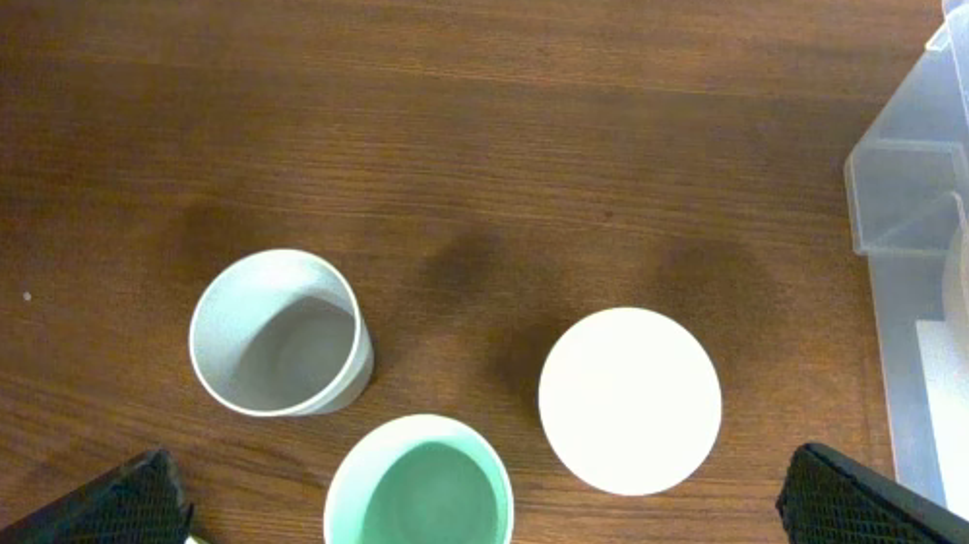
### Would moving the gripper right in the camera's view bring it closer to the white cup located at (280, 343)?
[A] no
[B] yes
A

### Assuming x increases rightward, does the white cup located at (280, 343) have a larger x-coordinate than the image's centre pixel?
[A] no
[B] yes
A

### Sweeping a ruler's edge bottom-to-top across the picture, which object does it meet first, the mint green cup located at (421, 498) or the white cup located at (280, 343)?
[A] the white cup
[B] the mint green cup
B

